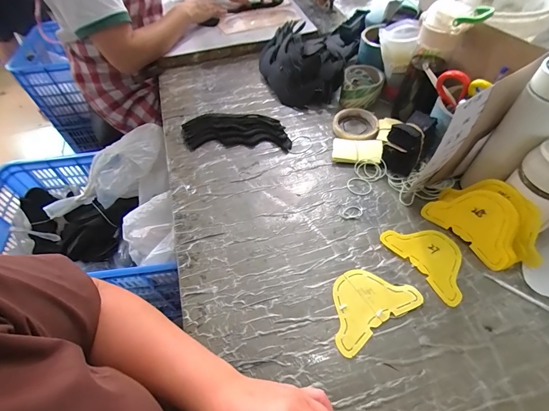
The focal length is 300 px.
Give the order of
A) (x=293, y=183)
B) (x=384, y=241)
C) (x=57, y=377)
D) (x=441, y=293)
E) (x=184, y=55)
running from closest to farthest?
(x=57, y=377) → (x=441, y=293) → (x=384, y=241) → (x=293, y=183) → (x=184, y=55)

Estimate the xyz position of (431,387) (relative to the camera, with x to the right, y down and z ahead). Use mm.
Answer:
(190, 221, 369)

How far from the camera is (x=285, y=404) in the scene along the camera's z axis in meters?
0.27

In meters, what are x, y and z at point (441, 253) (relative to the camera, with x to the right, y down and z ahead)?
(0.259, 0.075, 0.473)

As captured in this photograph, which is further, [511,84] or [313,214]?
[313,214]

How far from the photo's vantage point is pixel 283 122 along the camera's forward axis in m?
0.66

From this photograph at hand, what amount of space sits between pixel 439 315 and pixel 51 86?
1481 mm

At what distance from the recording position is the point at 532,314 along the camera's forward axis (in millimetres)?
414

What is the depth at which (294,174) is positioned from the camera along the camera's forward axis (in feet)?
1.91

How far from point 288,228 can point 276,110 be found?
310 millimetres

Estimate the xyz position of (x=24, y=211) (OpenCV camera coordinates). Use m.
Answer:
(-0.697, 0.017, 0.850)

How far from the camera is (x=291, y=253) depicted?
484mm

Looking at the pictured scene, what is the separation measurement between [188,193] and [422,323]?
1.404 ft

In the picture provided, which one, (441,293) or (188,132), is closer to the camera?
(441,293)

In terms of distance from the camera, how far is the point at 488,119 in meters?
0.43

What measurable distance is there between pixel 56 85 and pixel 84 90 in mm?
527

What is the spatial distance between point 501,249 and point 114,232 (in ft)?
2.96

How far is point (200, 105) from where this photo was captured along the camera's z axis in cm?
70.2

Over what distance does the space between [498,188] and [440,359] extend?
25.4cm

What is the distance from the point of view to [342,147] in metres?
0.60

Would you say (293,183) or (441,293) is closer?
(441,293)

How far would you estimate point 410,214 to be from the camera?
516mm

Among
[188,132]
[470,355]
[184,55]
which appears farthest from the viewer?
[184,55]
